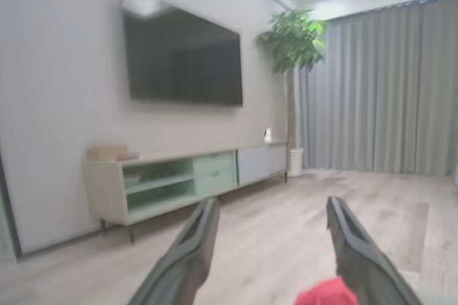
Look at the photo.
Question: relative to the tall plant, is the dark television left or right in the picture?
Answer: left

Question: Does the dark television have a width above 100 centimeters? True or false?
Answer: false

